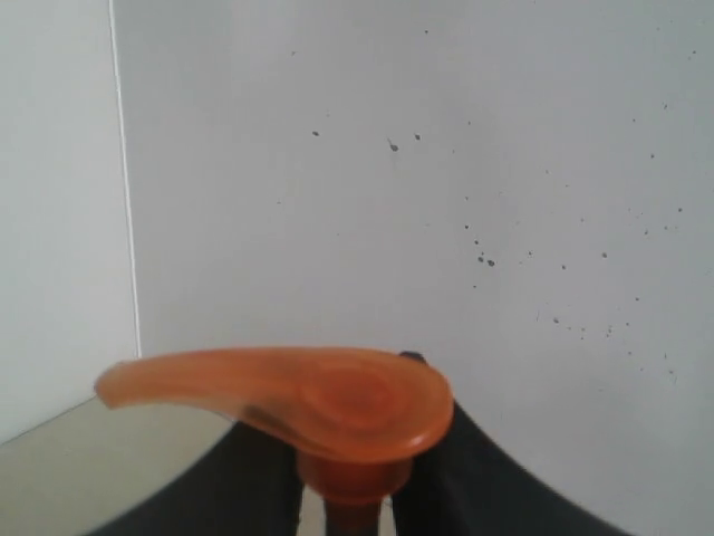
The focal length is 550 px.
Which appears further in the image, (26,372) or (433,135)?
(26,372)

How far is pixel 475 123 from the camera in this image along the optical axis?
431mm

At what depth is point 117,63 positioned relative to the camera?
622 millimetres

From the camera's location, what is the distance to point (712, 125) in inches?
13.74

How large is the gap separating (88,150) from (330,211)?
0.906 feet

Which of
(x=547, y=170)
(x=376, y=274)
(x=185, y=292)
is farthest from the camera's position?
(x=185, y=292)

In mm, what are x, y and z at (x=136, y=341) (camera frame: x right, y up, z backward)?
(-289, -127, -730)

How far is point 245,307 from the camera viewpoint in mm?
643

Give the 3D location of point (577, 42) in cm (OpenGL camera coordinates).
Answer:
(14.9, 13.6, -37.5)

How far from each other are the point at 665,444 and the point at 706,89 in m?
0.267

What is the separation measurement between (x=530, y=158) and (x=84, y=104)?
1.482ft

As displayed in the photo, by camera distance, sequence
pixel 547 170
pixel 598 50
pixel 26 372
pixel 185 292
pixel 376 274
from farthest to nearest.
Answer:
pixel 185 292, pixel 26 372, pixel 376 274, pixel 547 170, pixel 598 50

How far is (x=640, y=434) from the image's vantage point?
0.439 m

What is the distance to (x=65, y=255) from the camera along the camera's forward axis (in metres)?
0.604

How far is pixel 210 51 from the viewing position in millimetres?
549

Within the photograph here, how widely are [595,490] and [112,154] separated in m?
0.590

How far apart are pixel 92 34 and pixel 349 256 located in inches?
13.65

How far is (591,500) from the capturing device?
1.580ft

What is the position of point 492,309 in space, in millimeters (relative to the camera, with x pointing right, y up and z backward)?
(119, -56, -479)

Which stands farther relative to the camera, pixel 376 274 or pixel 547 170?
pixel 376 274

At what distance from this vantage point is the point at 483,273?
0.473 m

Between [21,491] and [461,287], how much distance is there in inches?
18.80

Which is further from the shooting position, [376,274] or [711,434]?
[376,274]
